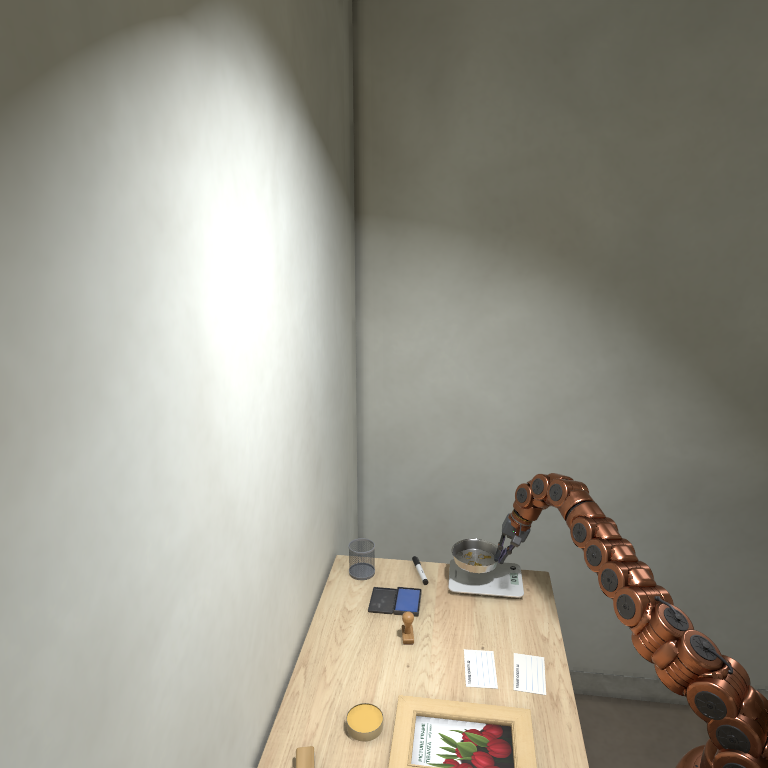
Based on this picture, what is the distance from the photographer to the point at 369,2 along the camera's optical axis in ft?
6.318

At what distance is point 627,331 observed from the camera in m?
2.112

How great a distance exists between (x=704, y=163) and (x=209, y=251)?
5.503 ft

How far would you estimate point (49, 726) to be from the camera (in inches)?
24.29

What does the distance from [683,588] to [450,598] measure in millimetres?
1113

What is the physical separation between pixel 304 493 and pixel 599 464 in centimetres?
119.7

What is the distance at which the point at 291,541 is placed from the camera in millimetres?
1493

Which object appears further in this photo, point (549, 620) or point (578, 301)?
point (578, 301)

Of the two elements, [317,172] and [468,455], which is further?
[468,455]

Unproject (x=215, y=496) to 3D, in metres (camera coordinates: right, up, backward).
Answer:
(-0.276, -0.185, -1.014)

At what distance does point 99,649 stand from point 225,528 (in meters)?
0.372

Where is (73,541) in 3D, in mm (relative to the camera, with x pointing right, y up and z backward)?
(-323, -164, -643)

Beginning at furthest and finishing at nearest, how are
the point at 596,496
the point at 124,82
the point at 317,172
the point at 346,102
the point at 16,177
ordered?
the point at 596,496
the point at 346,102
the point at 317,172
the point at 124,82
the point at 16,177

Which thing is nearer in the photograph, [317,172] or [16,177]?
[16,177]

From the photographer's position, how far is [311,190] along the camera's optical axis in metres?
1.538

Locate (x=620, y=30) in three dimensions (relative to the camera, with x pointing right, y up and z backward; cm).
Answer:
(71.1, 106.2, -185.8)

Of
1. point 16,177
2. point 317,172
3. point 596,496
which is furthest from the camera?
point 596,496

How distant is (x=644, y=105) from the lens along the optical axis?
6.256 feet

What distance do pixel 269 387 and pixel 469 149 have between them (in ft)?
3.887

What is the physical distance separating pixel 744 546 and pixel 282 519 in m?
1.814

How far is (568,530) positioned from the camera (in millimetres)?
2358

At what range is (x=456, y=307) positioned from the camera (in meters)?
2.167

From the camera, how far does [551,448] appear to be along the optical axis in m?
2.271
